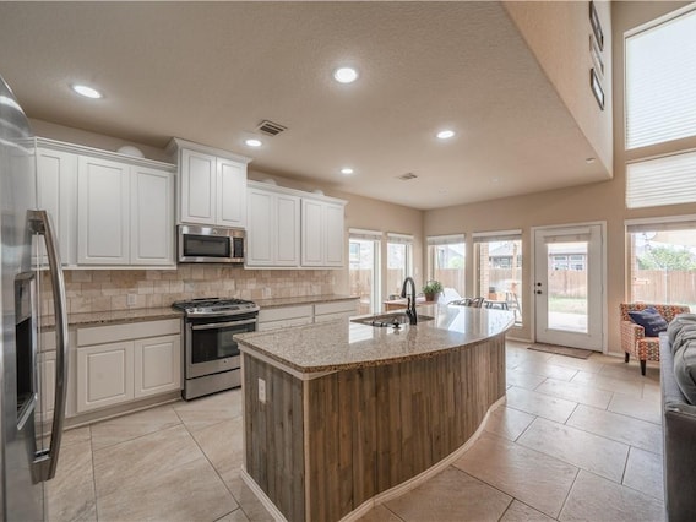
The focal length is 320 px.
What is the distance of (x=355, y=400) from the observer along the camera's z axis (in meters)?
1.73

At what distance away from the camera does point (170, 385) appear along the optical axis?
315 cm

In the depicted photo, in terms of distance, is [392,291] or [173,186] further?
[392,291]

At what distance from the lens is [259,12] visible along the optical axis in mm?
1699

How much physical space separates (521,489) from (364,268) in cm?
431

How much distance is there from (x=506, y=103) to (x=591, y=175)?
2999 mm

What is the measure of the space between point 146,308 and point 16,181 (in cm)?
290

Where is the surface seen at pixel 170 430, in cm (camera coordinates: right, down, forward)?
(-146, 140, 268)

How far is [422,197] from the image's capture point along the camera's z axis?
602 cm

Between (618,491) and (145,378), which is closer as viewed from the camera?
(618,491)

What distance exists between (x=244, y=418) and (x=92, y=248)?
7.22 ft

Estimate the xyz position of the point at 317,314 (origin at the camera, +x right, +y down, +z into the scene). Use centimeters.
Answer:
(-40, 72, 437)

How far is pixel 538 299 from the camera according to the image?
5.51 metres

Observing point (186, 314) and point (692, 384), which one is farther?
point (186, 314)

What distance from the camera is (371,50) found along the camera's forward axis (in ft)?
6.46

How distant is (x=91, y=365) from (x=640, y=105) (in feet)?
24.2

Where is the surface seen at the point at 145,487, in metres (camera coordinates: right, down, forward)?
(-1.26, 1.40, 2.01)

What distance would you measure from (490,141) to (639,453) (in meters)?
2.88

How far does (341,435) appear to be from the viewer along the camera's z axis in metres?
1.67

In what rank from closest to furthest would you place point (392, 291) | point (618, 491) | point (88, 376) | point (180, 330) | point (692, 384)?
point (692, 384) < point (618, 491) < point (88, 376) < point (180, 330) < point (392, 291)

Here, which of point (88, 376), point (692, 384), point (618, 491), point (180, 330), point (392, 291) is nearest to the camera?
point (692, 384)

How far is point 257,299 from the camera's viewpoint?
4.35 m

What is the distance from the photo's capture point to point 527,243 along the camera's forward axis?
5.62 meters
